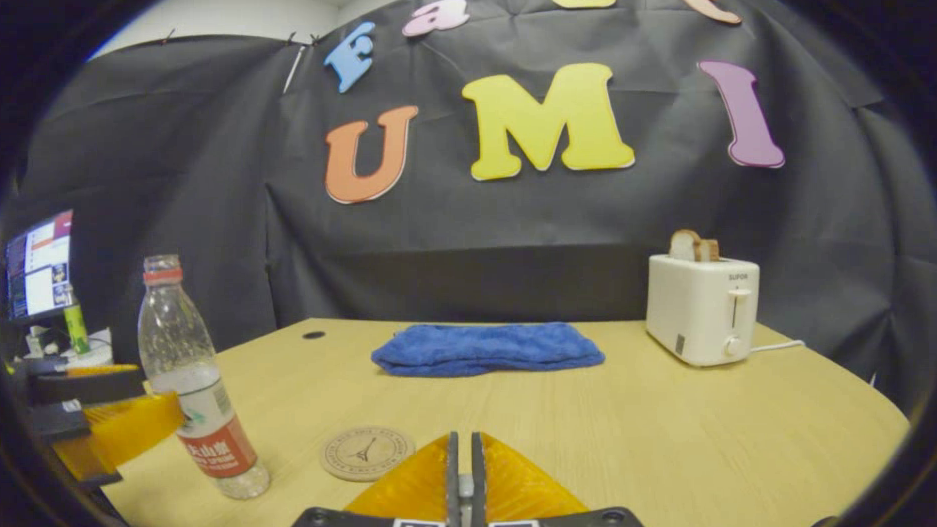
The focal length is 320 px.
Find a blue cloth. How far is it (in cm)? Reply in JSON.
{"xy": [431, 350], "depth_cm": 50.6}
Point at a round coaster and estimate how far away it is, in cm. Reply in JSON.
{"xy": [365, 450], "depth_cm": 26.6}
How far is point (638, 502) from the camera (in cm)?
16.9
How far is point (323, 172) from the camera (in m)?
0.857
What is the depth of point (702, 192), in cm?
49.0
